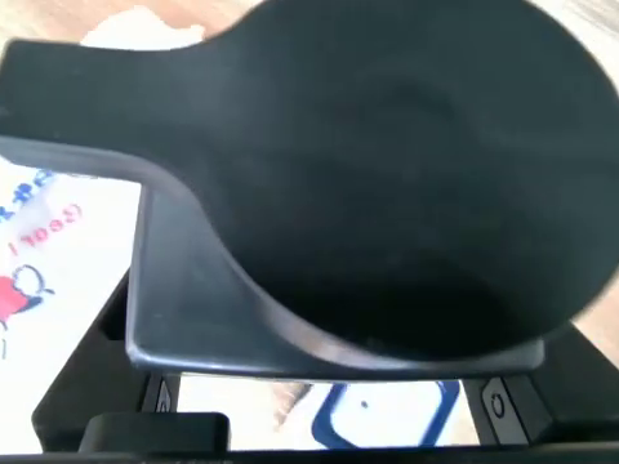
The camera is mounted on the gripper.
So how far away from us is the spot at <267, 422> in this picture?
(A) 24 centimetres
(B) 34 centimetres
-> B
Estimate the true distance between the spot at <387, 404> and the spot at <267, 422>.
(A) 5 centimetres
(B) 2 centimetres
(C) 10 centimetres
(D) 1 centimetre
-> C
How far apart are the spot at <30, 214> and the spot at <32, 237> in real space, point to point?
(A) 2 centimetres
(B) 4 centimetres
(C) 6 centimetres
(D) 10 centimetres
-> A
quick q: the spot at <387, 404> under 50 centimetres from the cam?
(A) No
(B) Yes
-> B
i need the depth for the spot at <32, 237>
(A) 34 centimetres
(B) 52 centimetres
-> A
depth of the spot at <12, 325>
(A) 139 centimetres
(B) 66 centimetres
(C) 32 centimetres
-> C
